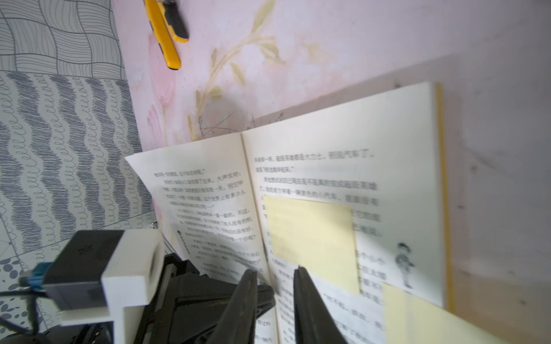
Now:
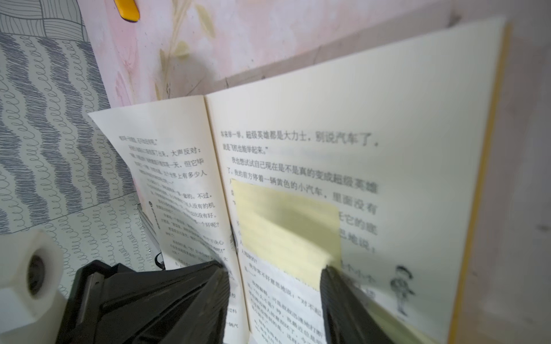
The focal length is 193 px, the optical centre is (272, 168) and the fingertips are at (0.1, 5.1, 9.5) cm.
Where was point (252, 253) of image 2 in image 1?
[281, 259]
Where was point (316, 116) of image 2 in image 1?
[327, 141]
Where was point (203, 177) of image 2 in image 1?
[243, 196]
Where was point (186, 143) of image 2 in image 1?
[229, 169]
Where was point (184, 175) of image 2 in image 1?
[227, 196]
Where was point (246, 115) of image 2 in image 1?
[275, 144]
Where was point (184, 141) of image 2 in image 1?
[228, 167]
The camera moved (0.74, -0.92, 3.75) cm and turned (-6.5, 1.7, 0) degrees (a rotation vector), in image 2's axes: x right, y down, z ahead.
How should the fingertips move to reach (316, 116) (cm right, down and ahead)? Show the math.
Match in image 1: (327, 141)
Lens distortion: small
With the camera's turn undone = (327, 141) rotated by (6.5, -1.7, 0) degrees = (322, 119)
Shift in x = 322 - 316 = 6 px, too small to triangulate
Depth ≈ 7.7 cm
Right of the camera = (x - centre x) * depth / focal length = (316 - 272) * 7.7 / 193 = 1.8 cm
Down from the camera = (y - centre y) * depth / focal length = (116 - 168) * 7.7 / 193 = -2.1 cm
From the fingertips = (right, down, depth) - fingertips = (1.8, -2.1, 7.7) - (0.1, 5.1, 9.5) = (1.7, -7.2, -1.8) cm
Would closing now pinch that exact spot? no
